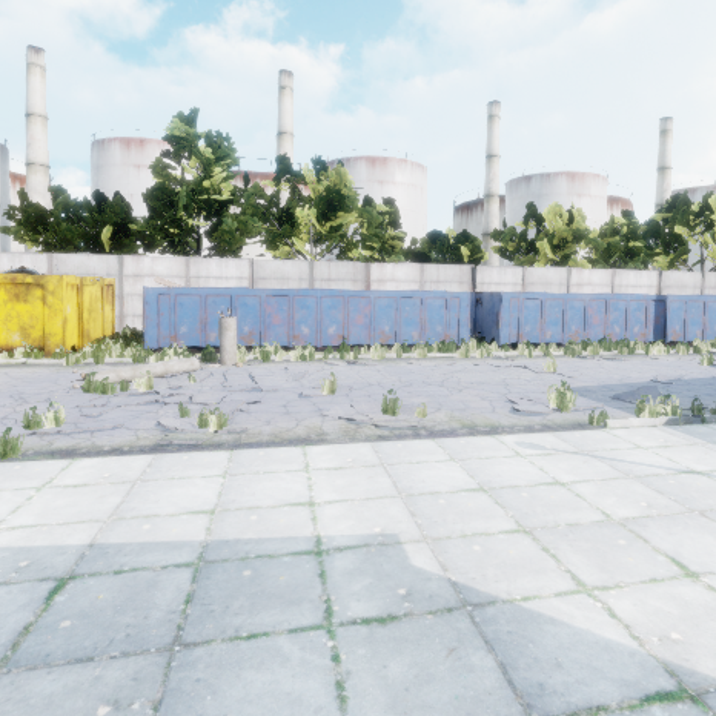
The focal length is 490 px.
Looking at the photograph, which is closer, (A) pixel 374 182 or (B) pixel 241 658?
(B) pixel 241 658

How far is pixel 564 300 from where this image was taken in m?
19.4

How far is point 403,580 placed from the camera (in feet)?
13.5

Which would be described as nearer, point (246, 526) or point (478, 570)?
point (478, 570)

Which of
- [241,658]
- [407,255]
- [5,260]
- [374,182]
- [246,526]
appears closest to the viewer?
[241,658]

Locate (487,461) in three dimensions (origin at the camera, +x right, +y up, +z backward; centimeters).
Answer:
(180, -139, -678)

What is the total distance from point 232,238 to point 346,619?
84.5ft

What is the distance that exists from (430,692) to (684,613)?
2042 millimetres

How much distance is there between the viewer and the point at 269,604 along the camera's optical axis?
12.7 ft

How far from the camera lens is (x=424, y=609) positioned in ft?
12.3

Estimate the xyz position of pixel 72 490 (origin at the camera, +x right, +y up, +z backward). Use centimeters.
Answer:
(-319, -146, -600)

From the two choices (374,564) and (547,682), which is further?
(374,564)

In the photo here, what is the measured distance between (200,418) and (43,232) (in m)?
25.3

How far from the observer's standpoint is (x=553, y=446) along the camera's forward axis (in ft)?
24.3

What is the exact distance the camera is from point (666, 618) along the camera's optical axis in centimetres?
357

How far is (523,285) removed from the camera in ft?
86.2

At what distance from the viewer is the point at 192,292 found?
56.8 ft

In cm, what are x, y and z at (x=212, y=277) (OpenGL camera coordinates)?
(-693, 399, -2407)

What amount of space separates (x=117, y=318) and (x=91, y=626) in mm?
22389

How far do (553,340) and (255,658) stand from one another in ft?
61.3

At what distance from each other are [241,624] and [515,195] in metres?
65.8

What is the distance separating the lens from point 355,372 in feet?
45.7

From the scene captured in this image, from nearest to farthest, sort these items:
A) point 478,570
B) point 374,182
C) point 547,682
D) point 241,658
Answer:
point 547,682
point 241,658
point 478,570
point 374,182
